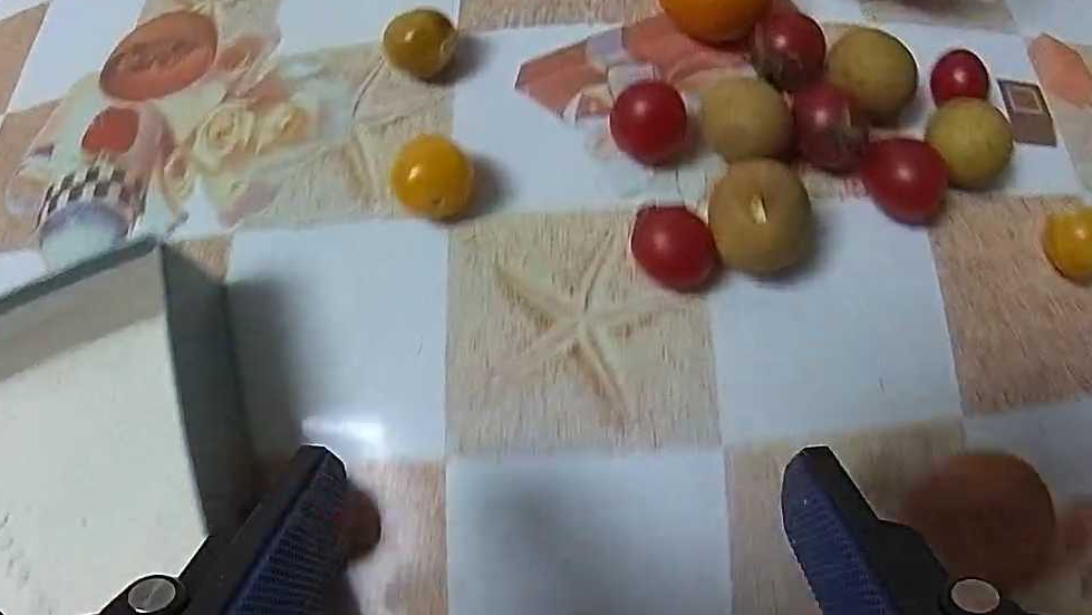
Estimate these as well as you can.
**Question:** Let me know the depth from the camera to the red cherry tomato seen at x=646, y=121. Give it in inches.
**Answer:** That's 7 in.

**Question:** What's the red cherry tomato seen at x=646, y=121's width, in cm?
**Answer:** 2 cm

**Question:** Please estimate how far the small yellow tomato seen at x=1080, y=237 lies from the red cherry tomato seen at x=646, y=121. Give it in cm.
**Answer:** Looks like 13 cm.

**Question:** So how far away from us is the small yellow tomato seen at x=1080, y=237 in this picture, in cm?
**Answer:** It's 15 cm away.

